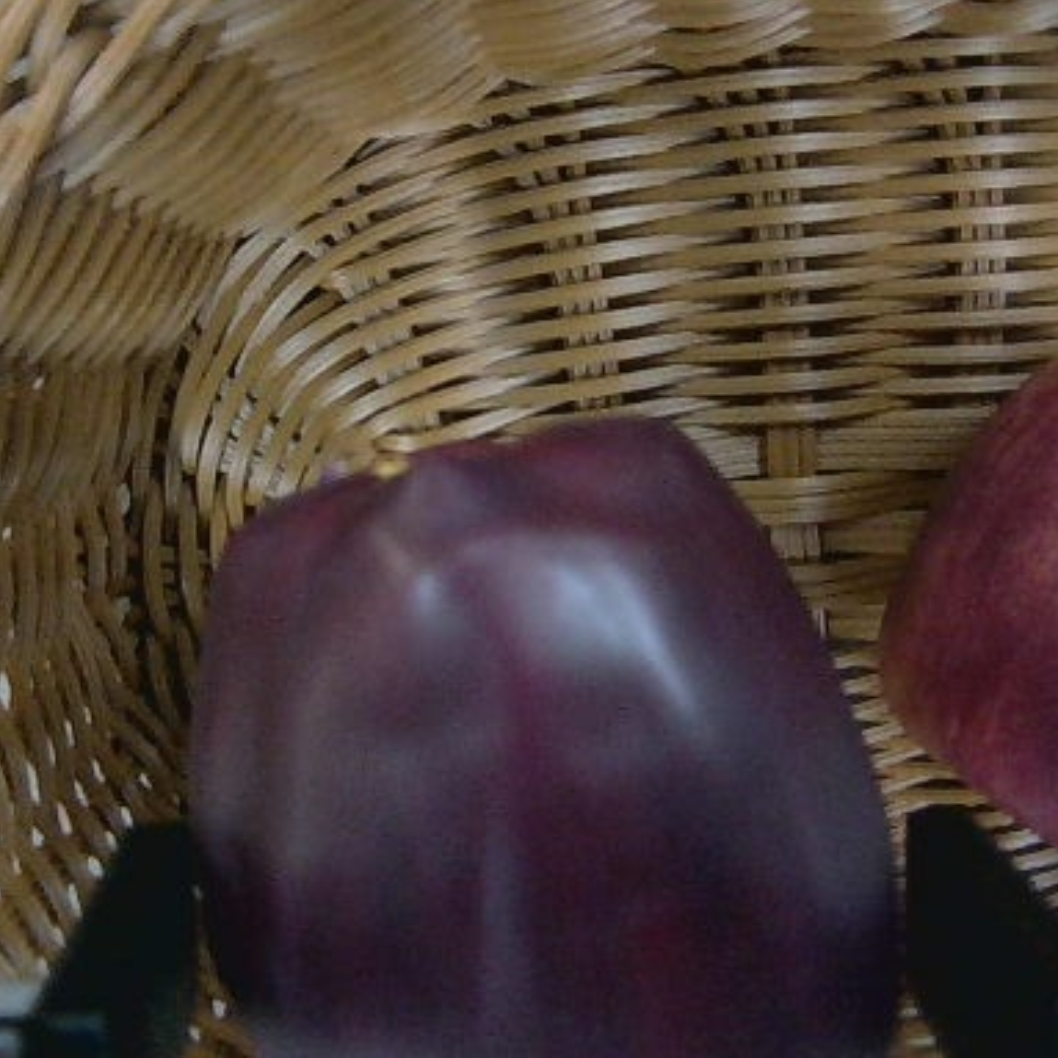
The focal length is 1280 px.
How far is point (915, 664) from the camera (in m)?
0.190
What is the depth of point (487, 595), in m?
0.133
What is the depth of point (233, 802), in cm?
14.5
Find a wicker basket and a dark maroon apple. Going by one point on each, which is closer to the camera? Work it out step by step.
Wicker basket: pixel (747, 89), depth: about 21.0 cm
Dark maroon apple: pixel (537, 794), depth: about 13.1 cm
Compare the depths: 13.1 < 21.0
Closer: dark maroon apple
